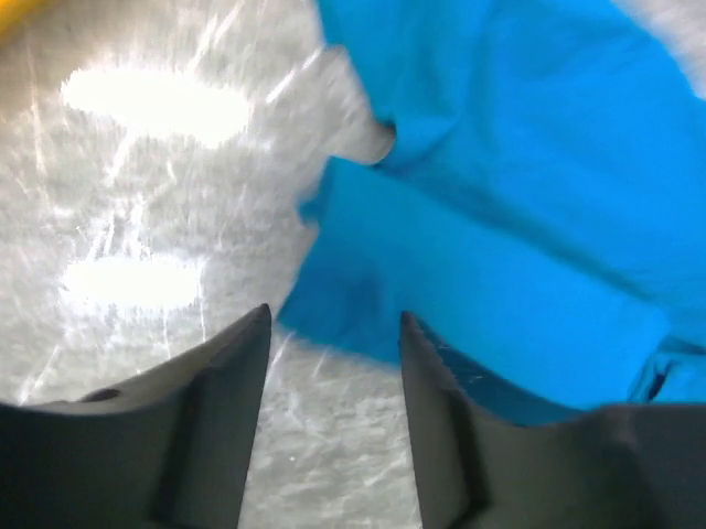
- How far does the surface at (x=551, y=163) lie from the point of view of this shot?
(A) 589 millimeters
(B) 1182 millimeters
(C) 293 millimeters
(D) 146 millimeters
- (C)
- Work out how far the surface at (x=498, y=290) is from the camera's viewpoint.
(A) 200 millimeters
(B) 136 millimeters
(C) 295 millimeters
- (C)
- If you measured from the camera, how much farther would the surface at (x=643, y=337) be than the surface at (x=53, y=368)?
(A) 18 millimeters
(B) 72 millimeters
(C) 36 millimeters
(D) 142 millimeters
- (B)
- The surface at (x=599, y=43) — depth?
(A) 132 millimeters
(B) 637 millimeters
(C) 290 millimeters
- (C)
- How far away does the surface at (x=456, y=419) sit from the point where this was shot?
(A) 36 millimeters
(B) 129 millimeters
(C) 242 millimeters
(D) 68 millimeters
- (D)
- distance camera the surface at (x=287, y=461)
(A) 826 millimeters
(B) 514 millimeters
(C) 320 millimeters
- (C)
